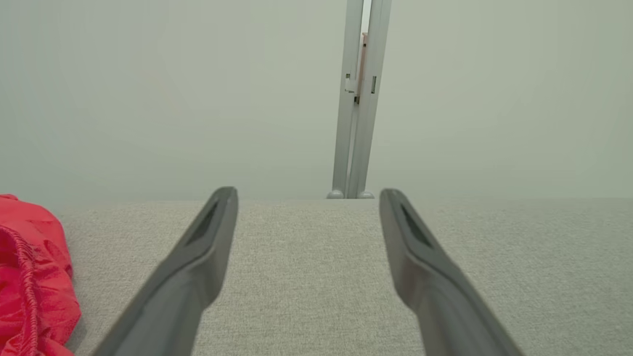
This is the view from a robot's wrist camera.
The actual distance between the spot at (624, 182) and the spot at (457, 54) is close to 595mm.
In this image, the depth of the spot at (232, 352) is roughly 254mm.
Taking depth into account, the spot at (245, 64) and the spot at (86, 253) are 468mm apart.
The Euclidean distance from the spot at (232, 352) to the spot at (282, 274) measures 93mm.
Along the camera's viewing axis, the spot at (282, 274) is 335mm out.
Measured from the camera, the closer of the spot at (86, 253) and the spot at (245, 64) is the spot at (86, 253).
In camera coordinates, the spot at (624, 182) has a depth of 923mm.
